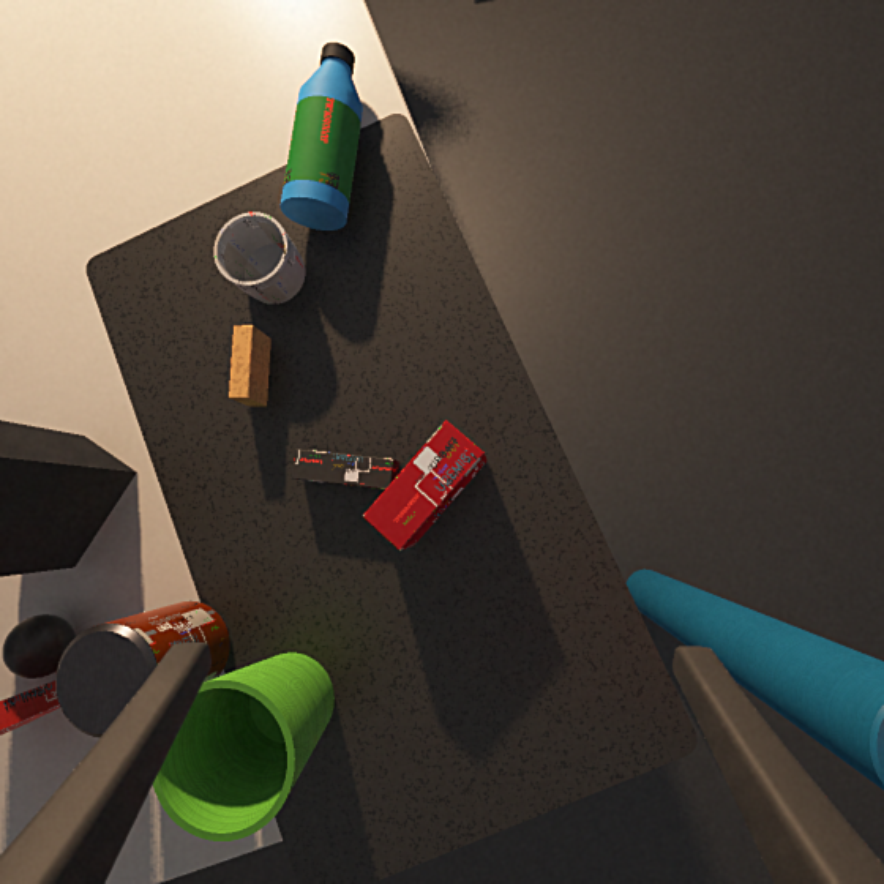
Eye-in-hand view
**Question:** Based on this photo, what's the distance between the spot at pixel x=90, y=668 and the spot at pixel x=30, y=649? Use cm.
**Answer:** 12

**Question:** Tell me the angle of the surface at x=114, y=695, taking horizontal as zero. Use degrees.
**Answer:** 0

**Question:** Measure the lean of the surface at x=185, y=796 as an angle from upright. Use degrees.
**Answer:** 5

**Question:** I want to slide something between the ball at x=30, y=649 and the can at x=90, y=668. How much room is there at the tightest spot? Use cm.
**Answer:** 6

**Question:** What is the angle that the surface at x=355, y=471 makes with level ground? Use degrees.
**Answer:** 0

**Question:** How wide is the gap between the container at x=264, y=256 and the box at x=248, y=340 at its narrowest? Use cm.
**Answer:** 3

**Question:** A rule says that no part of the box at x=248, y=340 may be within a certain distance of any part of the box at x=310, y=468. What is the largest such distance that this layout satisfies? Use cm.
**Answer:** 6

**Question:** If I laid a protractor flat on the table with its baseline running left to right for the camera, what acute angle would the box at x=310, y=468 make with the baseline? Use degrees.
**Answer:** 7

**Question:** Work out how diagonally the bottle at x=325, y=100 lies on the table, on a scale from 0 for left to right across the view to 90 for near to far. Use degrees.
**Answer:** 83

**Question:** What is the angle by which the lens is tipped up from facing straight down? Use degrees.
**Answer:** 9

